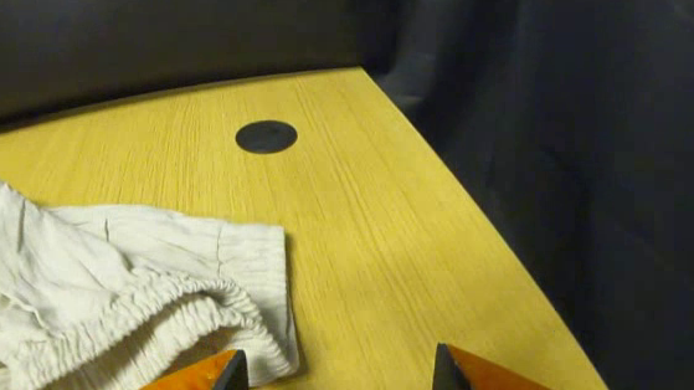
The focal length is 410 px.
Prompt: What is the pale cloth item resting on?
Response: The wooden tabletop

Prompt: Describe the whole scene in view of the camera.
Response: A light wood-grain tabletop has an off-white garment with a gathered elastic band lying on its left side and a flat black disc set further back. Dark material surrounds the table behind and to the right. Two orange and black gripper fingertips show at the bottom edge.

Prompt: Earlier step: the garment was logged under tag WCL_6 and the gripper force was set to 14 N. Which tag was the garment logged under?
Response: WCL_6

Prompt: Need depth of the gathered elastic waist at (x=138, y=329) from the camera.
Response: That's 16.0 cm.

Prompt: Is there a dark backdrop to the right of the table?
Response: Yes, there is.

